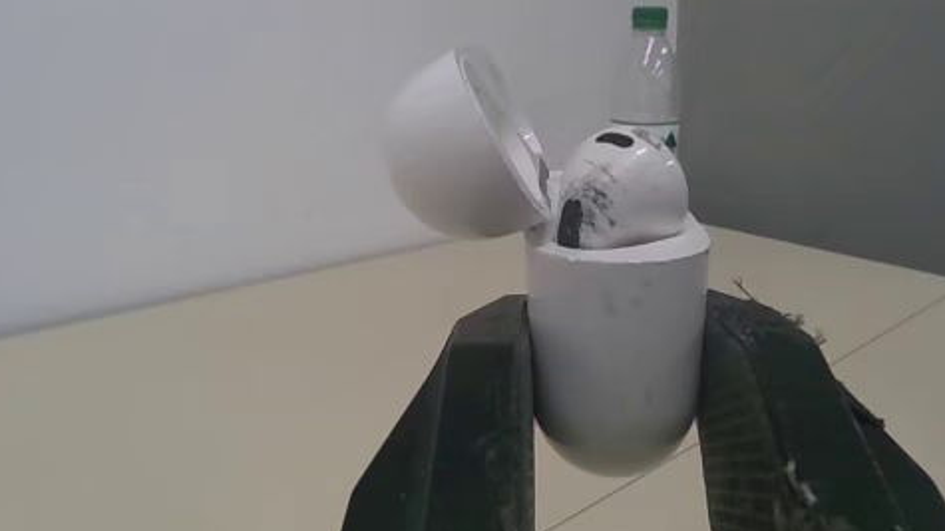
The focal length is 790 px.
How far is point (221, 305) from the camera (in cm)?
59.8
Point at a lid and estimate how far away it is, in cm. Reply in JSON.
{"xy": [462, 154], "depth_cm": 7.7}
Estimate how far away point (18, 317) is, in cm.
53.8
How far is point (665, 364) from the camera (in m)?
0.08
